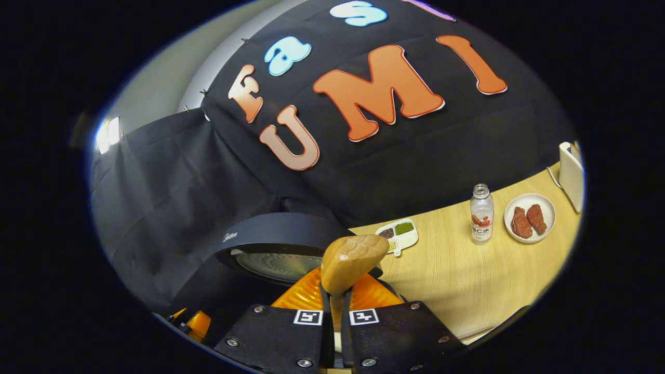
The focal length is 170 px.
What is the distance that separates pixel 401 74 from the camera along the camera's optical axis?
356 millimetres

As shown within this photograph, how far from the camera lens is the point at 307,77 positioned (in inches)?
17.92

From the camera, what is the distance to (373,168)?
0.605 meters

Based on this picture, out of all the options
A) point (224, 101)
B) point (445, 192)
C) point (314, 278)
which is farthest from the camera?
point (224, 101)

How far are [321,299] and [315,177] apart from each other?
670 mm

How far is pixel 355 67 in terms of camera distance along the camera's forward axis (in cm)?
39.0

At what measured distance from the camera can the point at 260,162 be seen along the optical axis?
0.798 metres

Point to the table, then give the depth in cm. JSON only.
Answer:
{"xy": [456, 280], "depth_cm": 26.3}

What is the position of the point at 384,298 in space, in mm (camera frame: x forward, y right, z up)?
(80, 32, -77)

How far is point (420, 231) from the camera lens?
1.695ft

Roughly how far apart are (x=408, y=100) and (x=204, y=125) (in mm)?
1058

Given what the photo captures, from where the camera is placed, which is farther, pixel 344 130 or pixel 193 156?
pixel 193 156

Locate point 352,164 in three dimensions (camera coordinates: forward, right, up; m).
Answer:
(0.625, 0.070, 0.111)

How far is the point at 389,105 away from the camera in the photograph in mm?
440

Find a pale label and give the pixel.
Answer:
(482, 214)

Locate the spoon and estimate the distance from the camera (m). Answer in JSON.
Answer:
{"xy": [349, 267], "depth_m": 0.084}

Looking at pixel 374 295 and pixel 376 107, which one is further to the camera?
pixel 376 107

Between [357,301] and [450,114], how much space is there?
57.1 centimetres

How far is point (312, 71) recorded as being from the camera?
17.29 inches

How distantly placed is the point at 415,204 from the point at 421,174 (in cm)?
15.1
